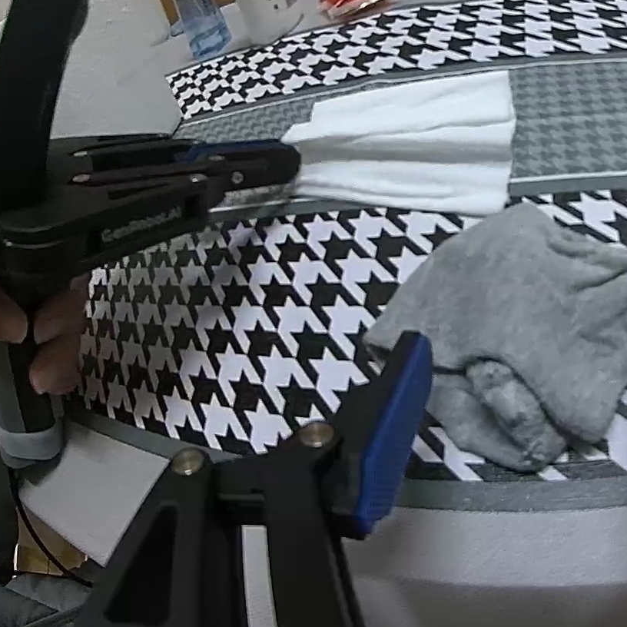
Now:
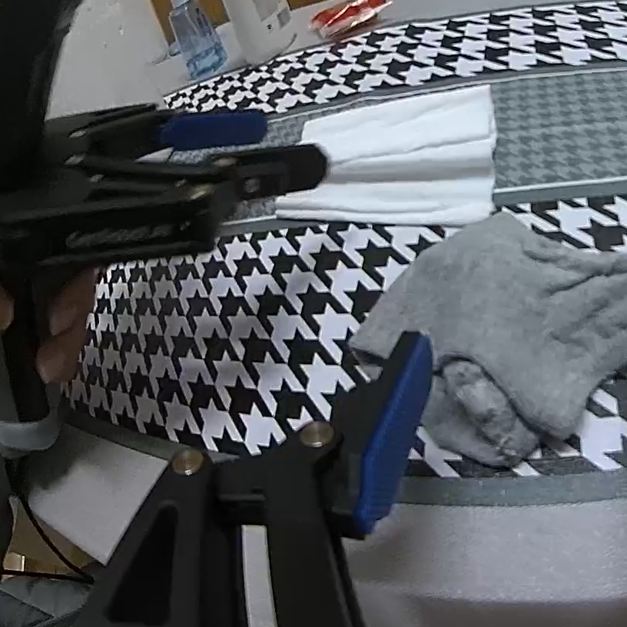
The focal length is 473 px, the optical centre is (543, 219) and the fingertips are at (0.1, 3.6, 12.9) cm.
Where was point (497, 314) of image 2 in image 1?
[525, 311]
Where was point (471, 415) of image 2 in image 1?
[499, 418]
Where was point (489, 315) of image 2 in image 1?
[517, 311]
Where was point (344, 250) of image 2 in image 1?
[356, 239]
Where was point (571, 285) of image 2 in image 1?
[601, 281]
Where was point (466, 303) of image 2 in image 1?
[493, 298]
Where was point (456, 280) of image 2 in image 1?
[481, 273]
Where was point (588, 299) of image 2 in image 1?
[620, 296]
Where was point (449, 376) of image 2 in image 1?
[475, 377]
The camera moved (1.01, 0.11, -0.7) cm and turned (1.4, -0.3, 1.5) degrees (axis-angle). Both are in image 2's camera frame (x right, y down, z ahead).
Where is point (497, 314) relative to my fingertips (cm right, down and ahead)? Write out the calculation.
Match in image 1: (525, 311)
Lens distortion: small
Without the rotation = (525, 311) rotated by (-1.4, 0.3, -1.5) degrees = (530, 323)
Shift in x = 530 − 497 = 33 px
Pixels from centre = 530 − 543 = -13 px
Depth = (focal length × move right − pixels from centre × move ahead) / shift = (473 × 1.01 − (-13) × (-0.7)) / 33 = (477.73 − 9.1) / 33 = 468.63 / 33 = 14.2 cm
Right of the camera = (x − centre x) × depth / focal length = (497 − 543) × 14.2 / 473 = -1.4 cm
Down from the camera = (y − centre y) × depth / focal length = (314 − 219) × 14.2 / 473 = 2.9 cm
Offset = (right, down, depth) − fingertips = (-1.4, 2.9, 14.2) − (0.1, 3.6, 12.9) = (-1.5, -0.7, 1.3) cm
Between the fingers? maybe
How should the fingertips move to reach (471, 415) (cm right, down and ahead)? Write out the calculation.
Match in image 1: (499, 418)
Lens distortion: too large to triangulate
Depth by eye ≈ 12.7 cm
Right of the camera ≈ -2.1 cm
Down from the camera ≈ 5.6 cm
Offset = (right, down, depth) − fingertips = (-2.1, 5.6, 12.7) − (0.1, 3.6, 12.9) = (-2.2, 2.0, -0.2) cm
Between the fingers? no
